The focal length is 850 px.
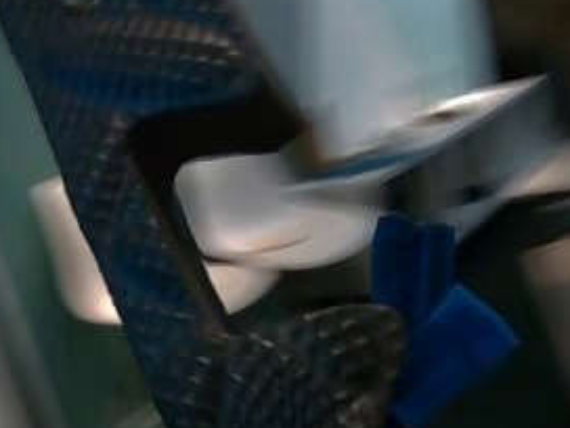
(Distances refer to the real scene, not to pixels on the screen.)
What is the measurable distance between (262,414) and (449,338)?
0.090ft

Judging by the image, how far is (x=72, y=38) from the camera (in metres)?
0.116

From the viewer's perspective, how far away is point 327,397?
92 millimetres

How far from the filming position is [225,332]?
0.099 metres

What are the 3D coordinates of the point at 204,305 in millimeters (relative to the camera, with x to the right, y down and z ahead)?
(-10, 11, 101)

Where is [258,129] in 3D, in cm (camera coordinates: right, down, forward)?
(-0.4, -1.1, 11.6)

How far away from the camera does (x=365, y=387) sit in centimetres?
9.4

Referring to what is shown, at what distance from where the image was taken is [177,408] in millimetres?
97

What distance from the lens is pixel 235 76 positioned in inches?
4.34

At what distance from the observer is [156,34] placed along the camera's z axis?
0.113 meters

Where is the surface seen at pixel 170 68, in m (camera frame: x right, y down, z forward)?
(-0.015, -0.019, 0.112)

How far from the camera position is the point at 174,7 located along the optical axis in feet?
0.373

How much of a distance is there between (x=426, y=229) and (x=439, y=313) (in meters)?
0.015

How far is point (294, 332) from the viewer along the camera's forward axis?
0.314ft
